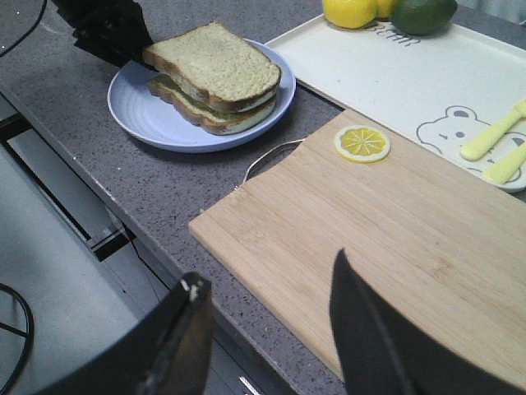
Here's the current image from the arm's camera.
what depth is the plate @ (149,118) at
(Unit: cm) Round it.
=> about 49 centimeters
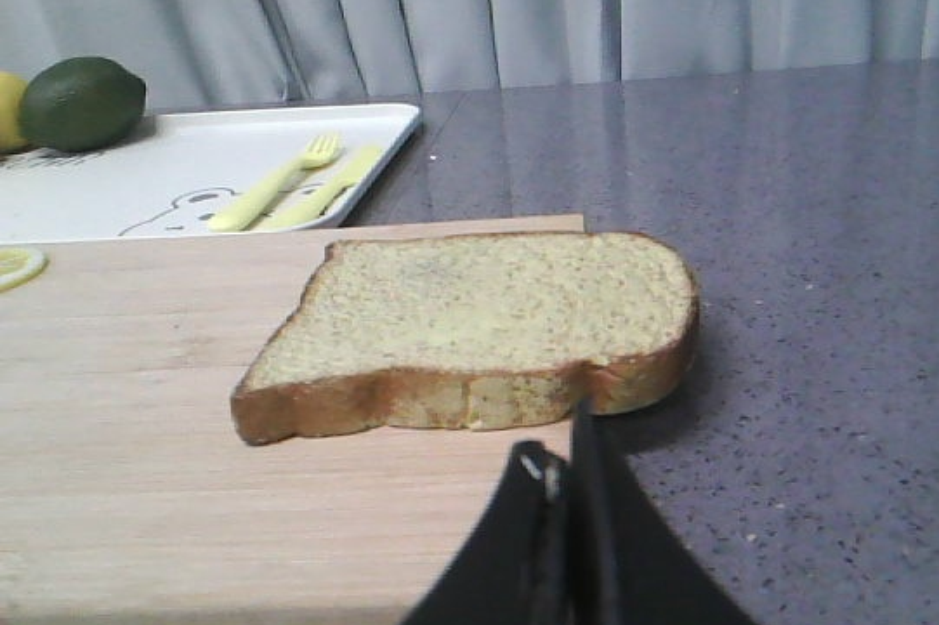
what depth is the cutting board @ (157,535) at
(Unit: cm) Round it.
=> about 22 centimeters
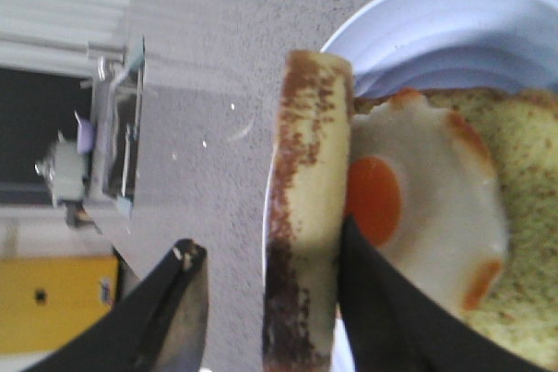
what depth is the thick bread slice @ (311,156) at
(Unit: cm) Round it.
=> about 11 centimeters
